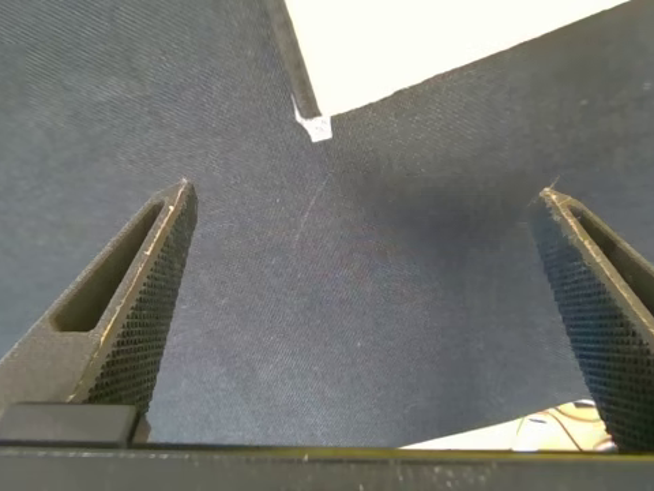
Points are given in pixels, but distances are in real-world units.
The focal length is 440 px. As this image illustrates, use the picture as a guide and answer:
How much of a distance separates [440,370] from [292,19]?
0.209 m

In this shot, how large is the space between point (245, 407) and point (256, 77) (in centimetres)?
21.1

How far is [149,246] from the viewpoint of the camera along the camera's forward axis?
3.76 inches

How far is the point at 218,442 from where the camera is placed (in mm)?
316

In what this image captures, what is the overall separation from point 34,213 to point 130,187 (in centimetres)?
6.4

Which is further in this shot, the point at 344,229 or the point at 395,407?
the point at 395,407

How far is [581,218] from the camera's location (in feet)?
0.343

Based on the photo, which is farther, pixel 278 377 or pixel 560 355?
pixel 278 377

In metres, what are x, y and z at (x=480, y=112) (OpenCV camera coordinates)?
(0.070, -0.061, 0.202)

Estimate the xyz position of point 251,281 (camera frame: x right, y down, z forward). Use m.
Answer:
(-0.044, 0.021, 0.254)

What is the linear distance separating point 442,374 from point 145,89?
22.9 centimetres

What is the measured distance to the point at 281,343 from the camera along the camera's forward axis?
0.889 feet

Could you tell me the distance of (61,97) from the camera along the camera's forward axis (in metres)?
0.217

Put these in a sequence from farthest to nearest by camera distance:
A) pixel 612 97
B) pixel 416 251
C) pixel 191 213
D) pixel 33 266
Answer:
pixel 33 266 → pixel 416 251 → pixel 612 97 → pixel 191 213

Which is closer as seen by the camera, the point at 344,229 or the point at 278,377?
the point at 344,229

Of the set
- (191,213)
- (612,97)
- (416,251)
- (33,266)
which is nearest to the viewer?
(191,213)

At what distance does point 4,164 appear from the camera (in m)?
0.236

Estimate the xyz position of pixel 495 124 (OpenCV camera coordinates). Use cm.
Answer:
(7.8, -5.6, 20.4)

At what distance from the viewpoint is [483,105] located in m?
0.201

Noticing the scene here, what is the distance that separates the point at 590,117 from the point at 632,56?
28mm

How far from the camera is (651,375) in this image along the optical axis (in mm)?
75

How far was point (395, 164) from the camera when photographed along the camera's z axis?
216 mm

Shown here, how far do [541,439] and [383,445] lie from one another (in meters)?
0.104
